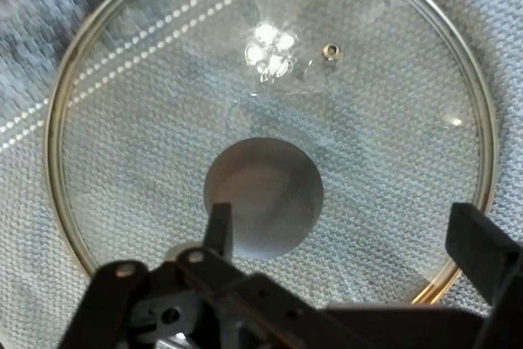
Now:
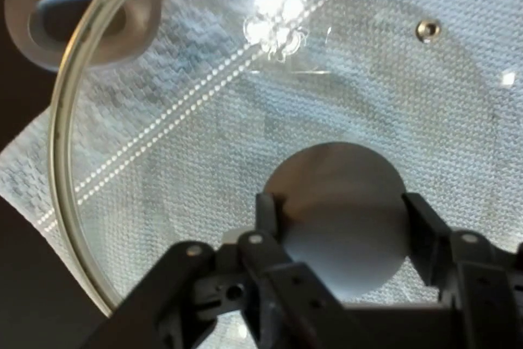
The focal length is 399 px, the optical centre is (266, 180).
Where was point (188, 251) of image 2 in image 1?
on the gripper
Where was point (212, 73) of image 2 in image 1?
[138, 36]
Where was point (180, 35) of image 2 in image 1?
out of view
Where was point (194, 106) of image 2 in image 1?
[113, 74]
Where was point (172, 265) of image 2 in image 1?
on the gripper
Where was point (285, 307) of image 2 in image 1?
on the gripper
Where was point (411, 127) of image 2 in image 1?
[374, 135]
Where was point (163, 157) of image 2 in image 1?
[69, 131]
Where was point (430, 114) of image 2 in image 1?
[398, 123]
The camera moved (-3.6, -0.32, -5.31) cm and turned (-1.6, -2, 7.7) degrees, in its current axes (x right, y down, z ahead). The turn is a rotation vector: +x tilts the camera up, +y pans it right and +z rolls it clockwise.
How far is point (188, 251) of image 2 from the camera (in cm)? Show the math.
Match in image 1: it moves with the camera, so can't triangulate
Estimated depth: about 11.5 cm
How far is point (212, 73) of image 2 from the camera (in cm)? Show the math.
Match in image 1: (138, 36)
Lens distortion: small
Without the rotation = (138, 36) rotated by (1.6, 2, -7.7) degrees = (133, 43)
Parallax in x = 133 - 212 = -79 px
Pixels from centre = 133 - 266 = -133 px
Depth = (focal length * move right - pixels from centre * move ahead) / parallax = (399 * (-3.6) - (-133) * (-5.31)) / (-79) = (-1436.4 - 706.23) / (-79) = -2142.63 / (-79) = 27.1 cm
